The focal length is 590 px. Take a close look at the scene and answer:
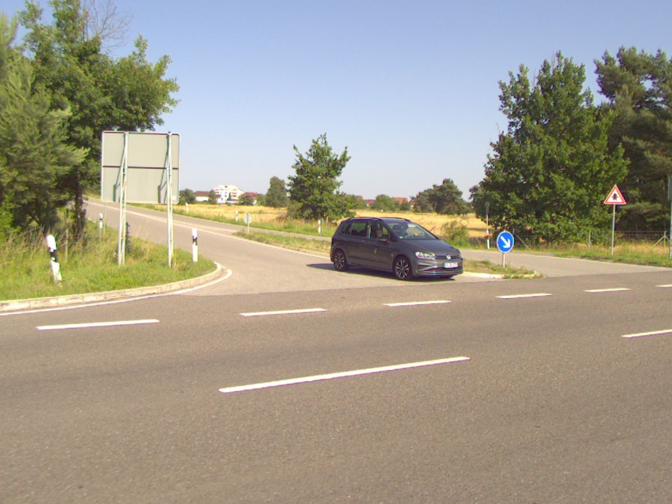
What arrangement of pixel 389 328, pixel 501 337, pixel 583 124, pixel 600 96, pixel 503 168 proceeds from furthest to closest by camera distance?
pixel 600 96, pixel 503 168, pixel 583 124, pixel 389 328, pixel 501 337

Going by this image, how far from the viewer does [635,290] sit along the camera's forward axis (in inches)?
550

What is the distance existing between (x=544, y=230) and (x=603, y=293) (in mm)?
24285

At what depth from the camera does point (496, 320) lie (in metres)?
9.17

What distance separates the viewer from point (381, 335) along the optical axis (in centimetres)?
785

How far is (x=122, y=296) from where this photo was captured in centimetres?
1069

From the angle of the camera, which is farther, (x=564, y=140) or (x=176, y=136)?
(x=564, y=140)

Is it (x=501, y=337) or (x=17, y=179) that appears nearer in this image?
(x=501, y=337)

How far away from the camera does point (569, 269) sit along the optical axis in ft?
61.6

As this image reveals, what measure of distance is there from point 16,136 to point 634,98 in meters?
50.2

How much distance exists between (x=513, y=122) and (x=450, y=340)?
32347 mm

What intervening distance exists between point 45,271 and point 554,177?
3019cm

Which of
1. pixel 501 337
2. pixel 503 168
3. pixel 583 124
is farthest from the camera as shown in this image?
pixel 503 168

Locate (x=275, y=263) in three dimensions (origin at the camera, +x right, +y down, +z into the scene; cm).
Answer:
(-193, 34, 1835)

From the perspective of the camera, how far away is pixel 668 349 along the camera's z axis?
7536 millimetres

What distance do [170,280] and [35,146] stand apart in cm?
530

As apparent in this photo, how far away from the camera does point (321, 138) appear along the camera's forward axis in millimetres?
45987

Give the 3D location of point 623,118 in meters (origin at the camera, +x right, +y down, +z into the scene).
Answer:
(22.21, -10.03, 47.78)

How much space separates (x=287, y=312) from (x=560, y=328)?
3949 mm

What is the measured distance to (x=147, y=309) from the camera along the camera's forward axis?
9.26m

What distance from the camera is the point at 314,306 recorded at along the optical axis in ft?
33.5

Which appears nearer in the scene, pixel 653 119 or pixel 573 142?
pixel 573 142

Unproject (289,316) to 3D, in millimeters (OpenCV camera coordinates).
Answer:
(-726, 939, 9093)
